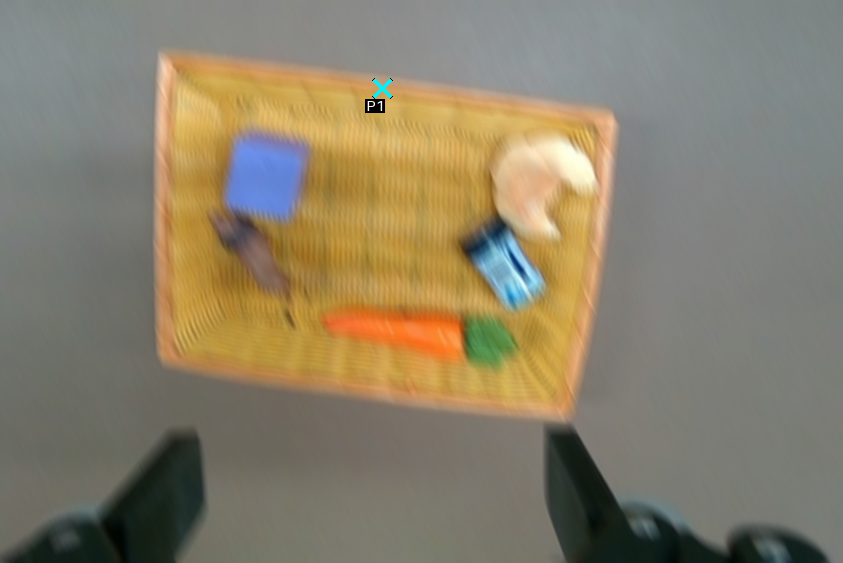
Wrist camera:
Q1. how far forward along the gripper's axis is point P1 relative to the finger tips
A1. 34.6 centimeters

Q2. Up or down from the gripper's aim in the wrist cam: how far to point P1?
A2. 13.6 centimeters up

